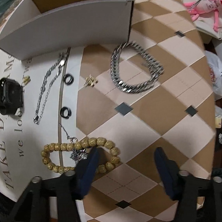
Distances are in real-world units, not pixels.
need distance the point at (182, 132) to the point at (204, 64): Around 10.8 centimeters, point to point.
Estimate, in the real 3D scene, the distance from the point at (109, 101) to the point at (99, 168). Around 7.5 centimeters, point to point.
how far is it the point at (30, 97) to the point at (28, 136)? Straight line: 5.3 centimeters.
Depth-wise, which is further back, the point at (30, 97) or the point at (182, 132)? That's the point at (30, 97).
